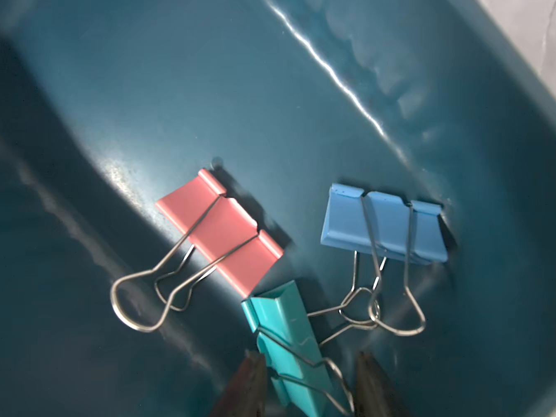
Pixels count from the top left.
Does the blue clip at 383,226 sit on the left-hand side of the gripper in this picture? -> Nope.
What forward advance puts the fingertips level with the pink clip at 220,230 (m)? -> 0.039 metres.
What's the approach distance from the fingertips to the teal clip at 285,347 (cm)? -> 2.0 centimetres.
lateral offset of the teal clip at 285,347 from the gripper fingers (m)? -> Left: 0.012 metres.
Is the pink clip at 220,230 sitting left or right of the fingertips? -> Left.
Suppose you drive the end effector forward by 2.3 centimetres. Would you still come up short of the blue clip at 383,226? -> Yep.
